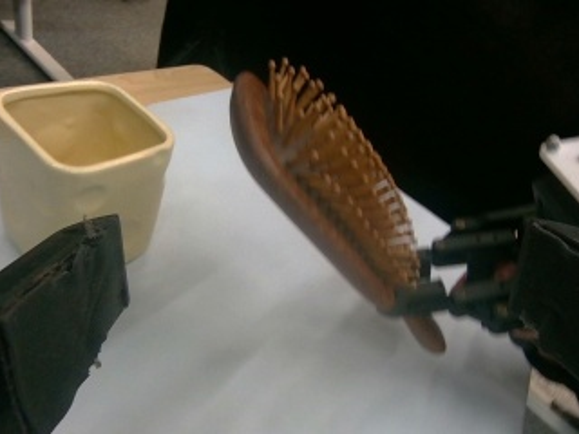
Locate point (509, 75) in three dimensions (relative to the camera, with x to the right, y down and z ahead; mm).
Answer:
(569, -368, 1021)

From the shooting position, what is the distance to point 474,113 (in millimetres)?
1098

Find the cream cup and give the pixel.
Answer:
(78, 158)

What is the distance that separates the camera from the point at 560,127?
100.9cm

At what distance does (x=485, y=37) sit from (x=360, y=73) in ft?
1.160

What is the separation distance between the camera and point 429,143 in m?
1.187

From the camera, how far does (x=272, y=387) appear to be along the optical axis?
27.3 cm

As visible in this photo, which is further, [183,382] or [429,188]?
[429,188]

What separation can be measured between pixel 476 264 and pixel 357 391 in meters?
0.130

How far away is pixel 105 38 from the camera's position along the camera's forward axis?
177.3 centimetres

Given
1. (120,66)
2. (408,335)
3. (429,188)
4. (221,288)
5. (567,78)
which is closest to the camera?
(221,288)

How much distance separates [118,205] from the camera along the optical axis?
23.6 centimetres

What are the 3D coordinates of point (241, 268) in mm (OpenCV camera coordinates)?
(-41, 45, 339)

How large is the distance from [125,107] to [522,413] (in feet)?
1.342

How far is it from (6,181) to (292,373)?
22.7 cm

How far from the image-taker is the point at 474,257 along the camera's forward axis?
255mm

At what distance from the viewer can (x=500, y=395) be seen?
0.350 m

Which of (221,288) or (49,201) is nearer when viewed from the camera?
(49,201)
